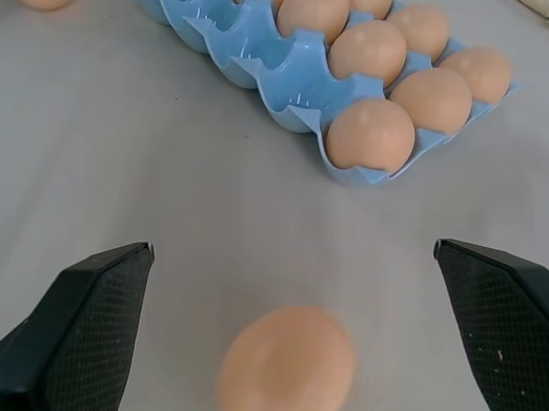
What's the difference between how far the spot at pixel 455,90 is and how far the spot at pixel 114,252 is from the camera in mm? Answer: approx. 140 mm
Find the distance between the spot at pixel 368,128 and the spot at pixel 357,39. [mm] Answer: approx. 69 mm
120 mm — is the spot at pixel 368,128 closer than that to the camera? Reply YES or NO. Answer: NO
